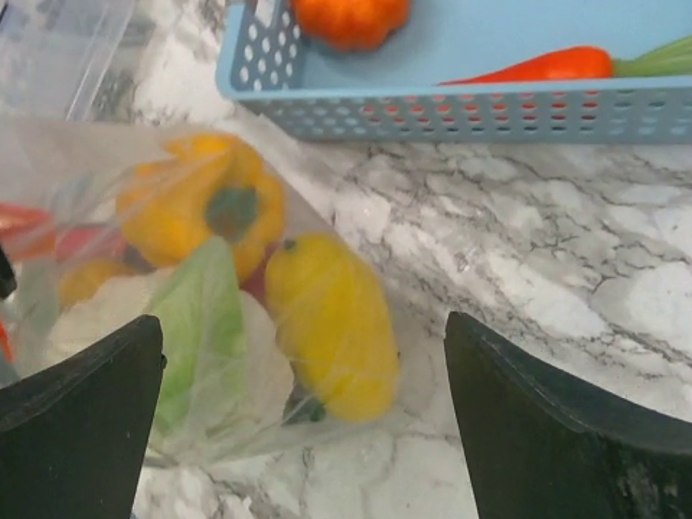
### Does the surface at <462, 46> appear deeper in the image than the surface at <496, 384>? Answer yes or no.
yes

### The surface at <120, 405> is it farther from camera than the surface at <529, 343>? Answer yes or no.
no

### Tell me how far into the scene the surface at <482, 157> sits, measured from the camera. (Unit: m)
0.36 m

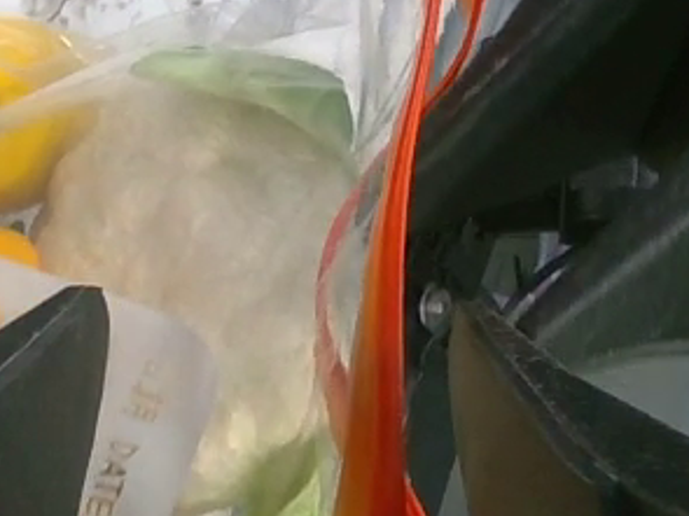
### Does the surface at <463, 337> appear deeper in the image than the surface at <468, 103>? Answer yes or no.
no

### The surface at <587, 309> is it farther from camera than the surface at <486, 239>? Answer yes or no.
no

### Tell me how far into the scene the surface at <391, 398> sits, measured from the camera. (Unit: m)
0.14 m

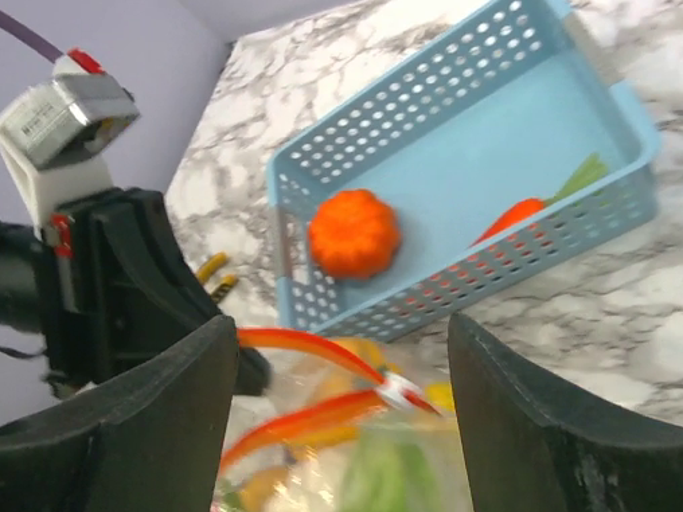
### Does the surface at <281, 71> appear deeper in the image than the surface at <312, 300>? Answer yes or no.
yes

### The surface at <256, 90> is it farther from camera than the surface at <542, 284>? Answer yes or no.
yes

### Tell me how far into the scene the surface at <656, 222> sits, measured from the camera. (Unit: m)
0.36 m

